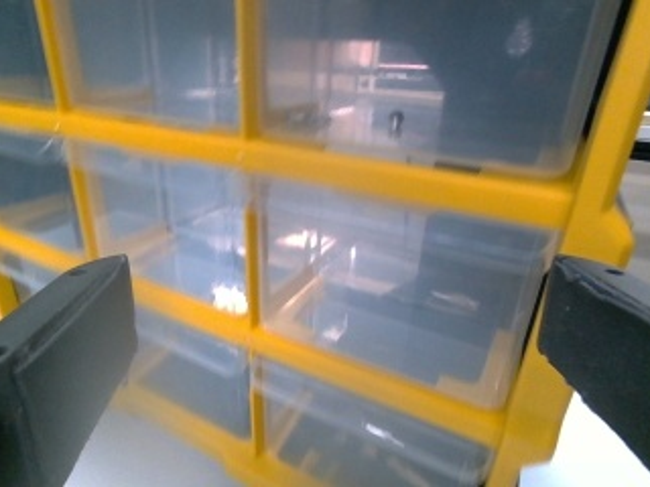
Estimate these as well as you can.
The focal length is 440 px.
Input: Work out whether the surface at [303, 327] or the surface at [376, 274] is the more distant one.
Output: The surface at [303, 327].
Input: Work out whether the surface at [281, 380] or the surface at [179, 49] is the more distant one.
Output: The surface at [281, 380].
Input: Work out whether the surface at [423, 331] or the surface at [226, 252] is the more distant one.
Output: The surface at [226, 252].
